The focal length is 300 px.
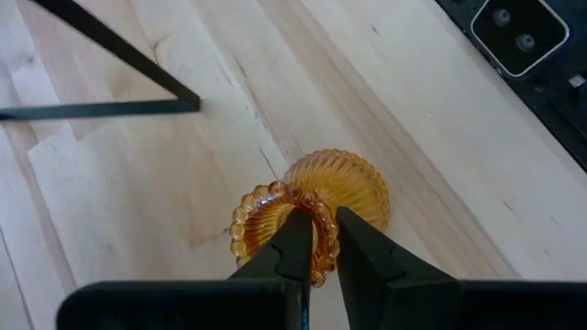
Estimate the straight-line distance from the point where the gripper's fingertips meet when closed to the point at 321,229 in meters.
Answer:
0.016

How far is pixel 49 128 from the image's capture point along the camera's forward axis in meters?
0.169

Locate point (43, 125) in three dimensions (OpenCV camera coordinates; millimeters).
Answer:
(-146, -25, 170)

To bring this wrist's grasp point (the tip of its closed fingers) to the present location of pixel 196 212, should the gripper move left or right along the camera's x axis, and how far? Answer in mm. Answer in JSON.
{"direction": "left", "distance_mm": 62}

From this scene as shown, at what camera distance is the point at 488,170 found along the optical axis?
0.435 ft

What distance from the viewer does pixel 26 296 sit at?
16.8 centimetres

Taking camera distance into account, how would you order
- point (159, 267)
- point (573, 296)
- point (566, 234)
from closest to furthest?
point (573, 296) < point (566, 234) < point (159, 267)

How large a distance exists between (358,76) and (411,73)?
25 millimetres

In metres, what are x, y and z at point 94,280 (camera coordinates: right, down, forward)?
(-0.112, 0.063, 0.163)

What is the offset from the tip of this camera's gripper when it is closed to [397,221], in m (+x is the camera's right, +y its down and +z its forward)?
(0.038, 0.006, 0.030)

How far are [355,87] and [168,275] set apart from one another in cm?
13.7

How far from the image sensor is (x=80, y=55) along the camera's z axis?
168 mm

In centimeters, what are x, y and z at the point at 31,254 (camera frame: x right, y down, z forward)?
(-15.2, 4.9, 16.8)

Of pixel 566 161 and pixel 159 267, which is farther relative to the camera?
pixel 159 267

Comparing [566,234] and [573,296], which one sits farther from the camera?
[566,234]

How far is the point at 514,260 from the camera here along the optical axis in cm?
13.0

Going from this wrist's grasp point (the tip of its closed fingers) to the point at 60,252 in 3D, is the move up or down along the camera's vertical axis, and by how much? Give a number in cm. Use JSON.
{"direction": "down", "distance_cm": 2.9}

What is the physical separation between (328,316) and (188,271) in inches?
2.97

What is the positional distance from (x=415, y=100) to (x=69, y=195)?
0.193m

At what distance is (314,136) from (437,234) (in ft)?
0.242

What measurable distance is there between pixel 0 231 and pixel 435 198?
24.0cm

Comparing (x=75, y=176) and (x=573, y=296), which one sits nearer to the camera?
(x=573, y=296)

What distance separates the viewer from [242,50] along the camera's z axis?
0.154 m

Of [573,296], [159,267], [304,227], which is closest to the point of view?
[573,296]

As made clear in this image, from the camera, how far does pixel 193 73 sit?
0.158 meters

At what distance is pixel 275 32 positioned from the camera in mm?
152

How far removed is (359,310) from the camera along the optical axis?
2.94 inches
